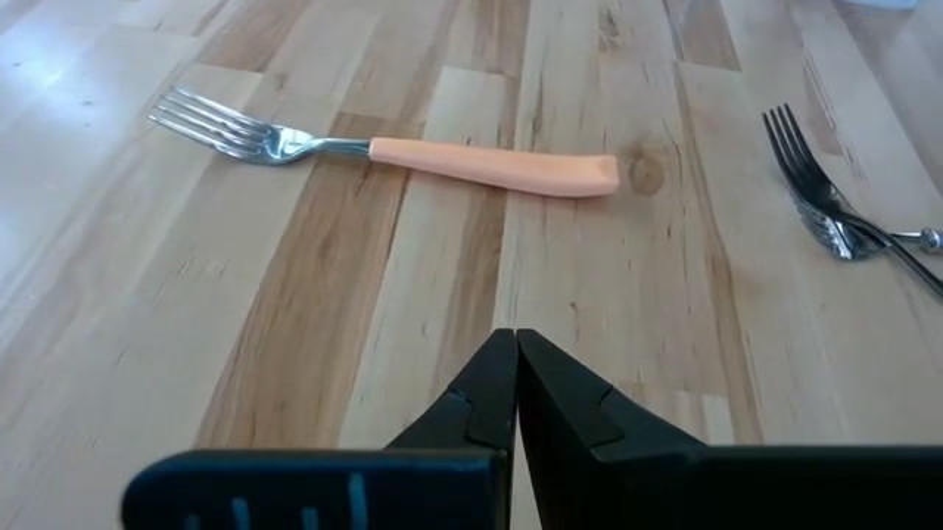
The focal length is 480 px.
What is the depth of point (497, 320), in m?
0.182
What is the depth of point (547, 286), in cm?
19.2
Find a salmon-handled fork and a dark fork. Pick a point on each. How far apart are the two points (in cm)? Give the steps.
Salmon-handled fork: pixel (557, 175), depth ≈ 21.2 cm
Dark fork: pixel (817, 192), depth ≈ 23.2 cm
Offset across the image ≈ 13.1 cm
Depth offset = 23.2 - 21.2 = 2.0 cm
Total distance = sqrt(offset across the image^2 + depth offset^2) = sqrt(13.1^2 + 2.0^2) = 13.3 cm
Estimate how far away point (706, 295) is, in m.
0.196
